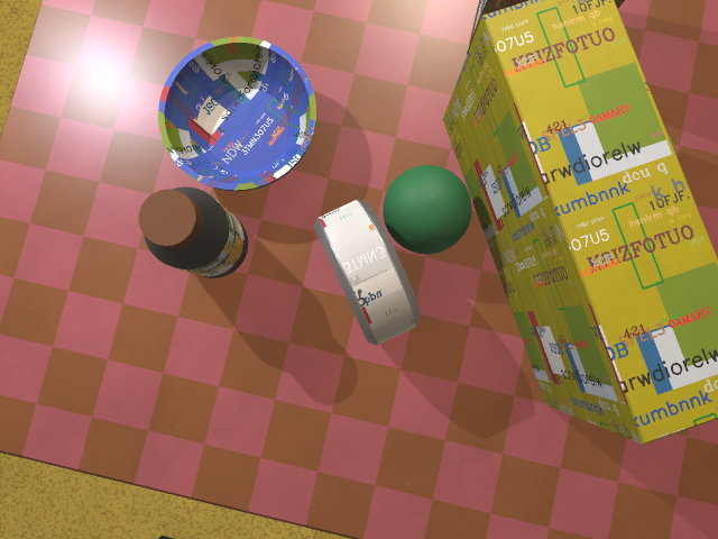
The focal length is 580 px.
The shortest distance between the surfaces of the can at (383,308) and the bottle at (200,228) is 2 in.
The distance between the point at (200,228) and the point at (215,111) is 5 in.
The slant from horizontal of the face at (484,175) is 90 degrees.
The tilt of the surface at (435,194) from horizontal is 9 degrees.
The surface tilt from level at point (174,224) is 0 degrees.
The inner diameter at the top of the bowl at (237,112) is 4 in.
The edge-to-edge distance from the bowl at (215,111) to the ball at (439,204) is 2 in.
